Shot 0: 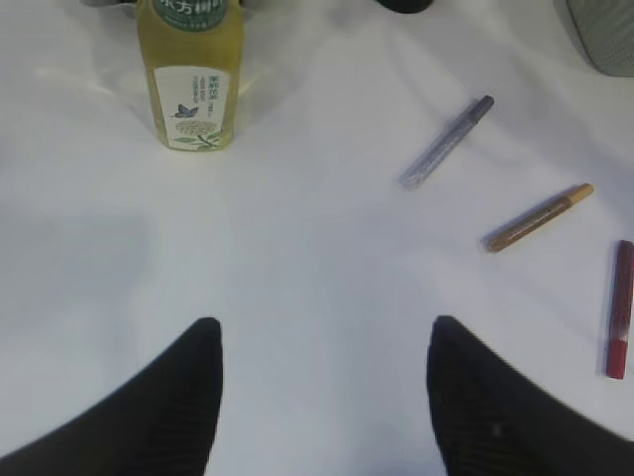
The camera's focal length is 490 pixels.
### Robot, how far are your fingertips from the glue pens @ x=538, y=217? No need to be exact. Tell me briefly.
Around 38 cm to the glue pens @ x=538, y=217.

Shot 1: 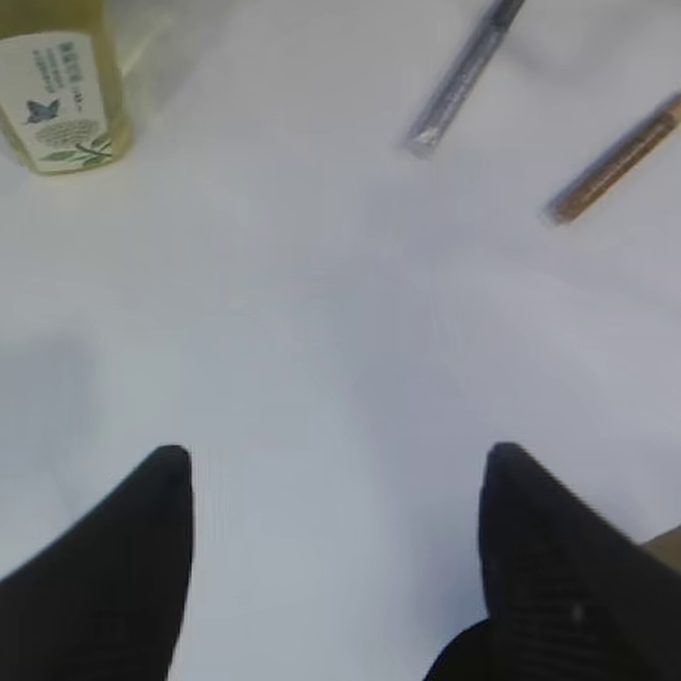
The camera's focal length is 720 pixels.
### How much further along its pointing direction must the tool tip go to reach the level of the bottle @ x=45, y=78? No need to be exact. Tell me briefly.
Looks like 21 cm.

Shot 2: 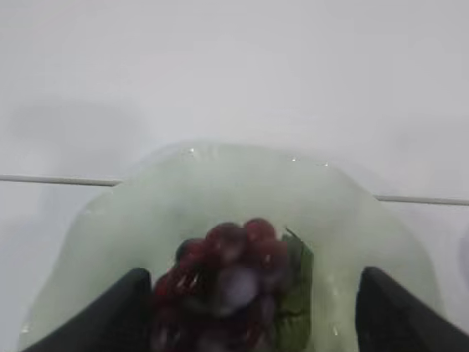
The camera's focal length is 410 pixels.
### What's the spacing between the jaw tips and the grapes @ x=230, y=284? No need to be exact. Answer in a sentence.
It measures 6 cm.

